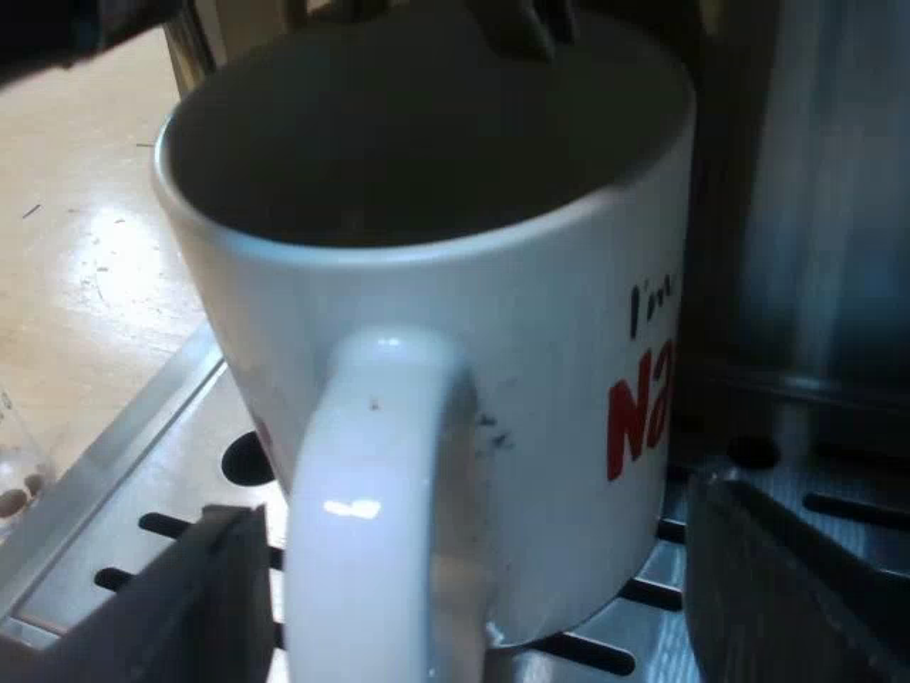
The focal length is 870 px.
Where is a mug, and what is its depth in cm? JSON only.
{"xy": [424, 392], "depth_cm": 10.5}
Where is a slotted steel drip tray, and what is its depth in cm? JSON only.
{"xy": [178, 454], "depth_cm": 21.9}
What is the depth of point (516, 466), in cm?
13.1
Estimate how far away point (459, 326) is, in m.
0.11
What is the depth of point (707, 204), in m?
0.18
